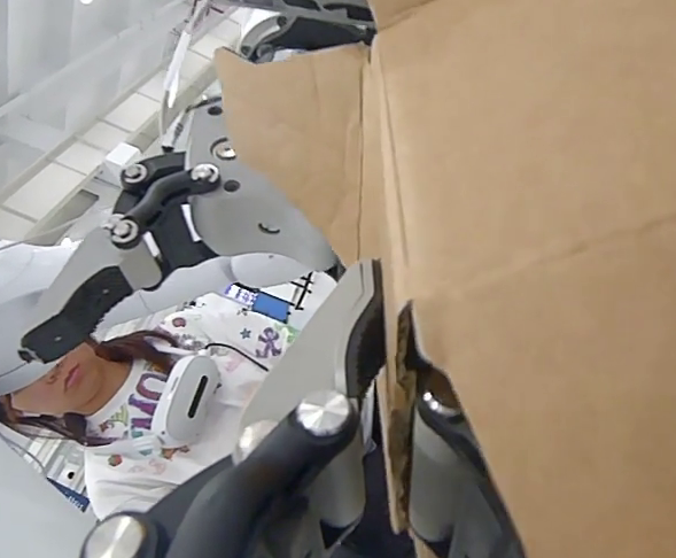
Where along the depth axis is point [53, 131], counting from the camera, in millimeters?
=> Roughly 5840 millimeters from the viewpoint.
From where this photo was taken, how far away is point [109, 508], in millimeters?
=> Somewhere near 952 millimeters.
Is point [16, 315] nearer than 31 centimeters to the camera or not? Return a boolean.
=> false
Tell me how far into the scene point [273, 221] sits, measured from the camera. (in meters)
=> 0.212 meters.
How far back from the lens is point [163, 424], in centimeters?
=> Around 93.8 centimeters.
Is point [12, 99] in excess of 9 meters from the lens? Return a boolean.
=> false
